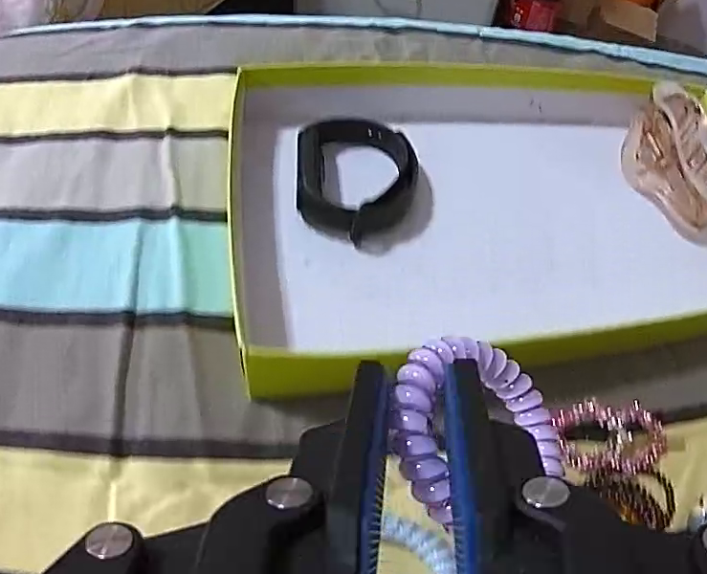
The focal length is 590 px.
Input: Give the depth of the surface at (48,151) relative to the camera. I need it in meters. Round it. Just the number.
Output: 0.26
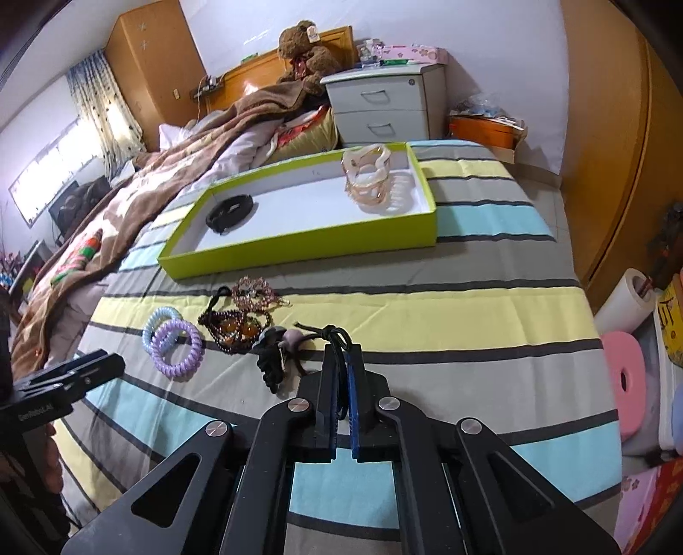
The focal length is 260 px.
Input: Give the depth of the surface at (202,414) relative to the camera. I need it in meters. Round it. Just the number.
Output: 0.15
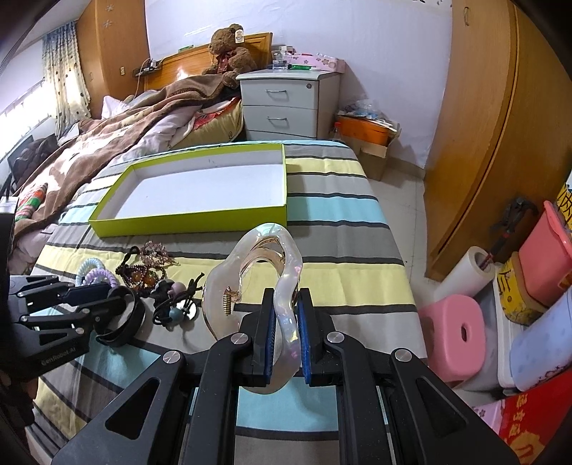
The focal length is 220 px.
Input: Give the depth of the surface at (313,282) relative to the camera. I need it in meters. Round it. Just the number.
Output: 0.19
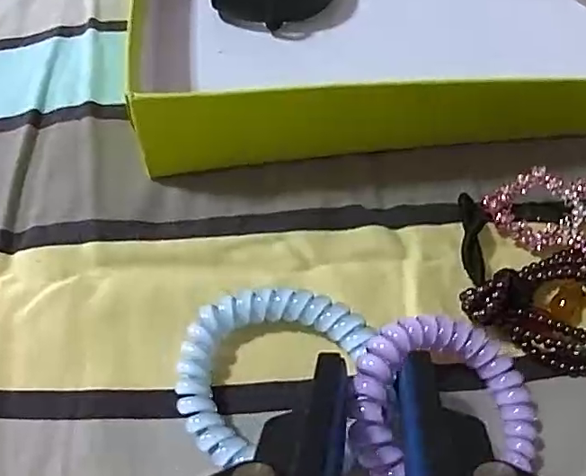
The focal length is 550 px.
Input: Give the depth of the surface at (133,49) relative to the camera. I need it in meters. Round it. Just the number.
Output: 0.16
